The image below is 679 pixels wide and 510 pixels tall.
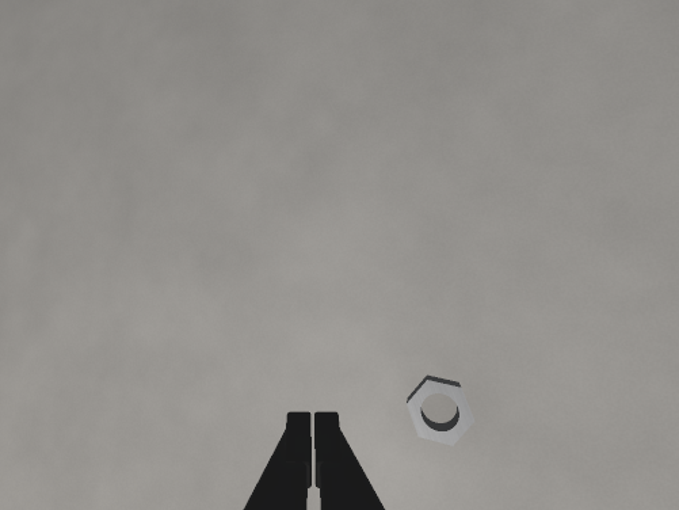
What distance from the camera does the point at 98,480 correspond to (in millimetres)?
175

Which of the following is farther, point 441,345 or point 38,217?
point 38,217

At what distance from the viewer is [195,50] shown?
18.9cm

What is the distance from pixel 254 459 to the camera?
0.533ft

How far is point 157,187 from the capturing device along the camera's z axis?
18.5cm

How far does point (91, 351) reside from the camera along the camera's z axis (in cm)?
18.3

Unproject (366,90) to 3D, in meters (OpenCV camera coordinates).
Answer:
(0.011, -0.068, 0.170)

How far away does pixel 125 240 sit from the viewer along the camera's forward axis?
186 millimetres

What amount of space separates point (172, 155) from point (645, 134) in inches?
7.31

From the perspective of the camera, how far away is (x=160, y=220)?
0.600 feet

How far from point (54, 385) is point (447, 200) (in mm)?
196

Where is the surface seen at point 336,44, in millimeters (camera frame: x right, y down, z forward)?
(-1, -90, 175)

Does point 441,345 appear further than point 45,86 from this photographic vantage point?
No

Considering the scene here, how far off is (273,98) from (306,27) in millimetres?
34

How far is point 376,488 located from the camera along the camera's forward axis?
0.153 m

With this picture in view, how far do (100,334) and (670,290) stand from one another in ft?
0.731
